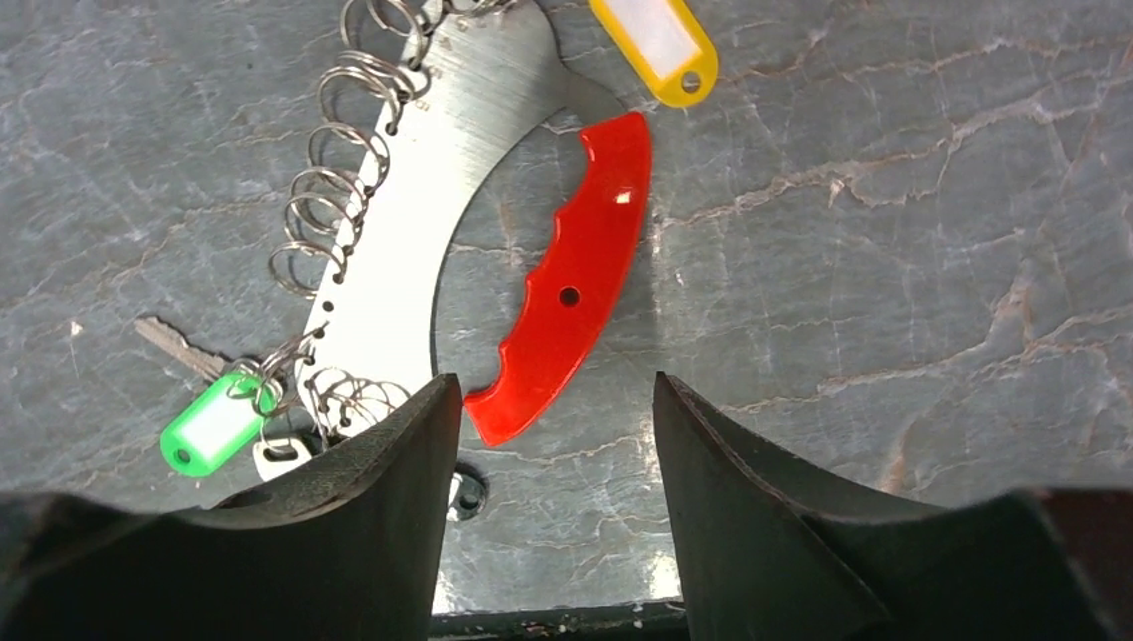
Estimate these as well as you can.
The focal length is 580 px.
grip width for the green tag near (218,423): 22 mm.
which nearer the green tag near (218,423) vs the yellow tag near (655,30): The yellow tag.
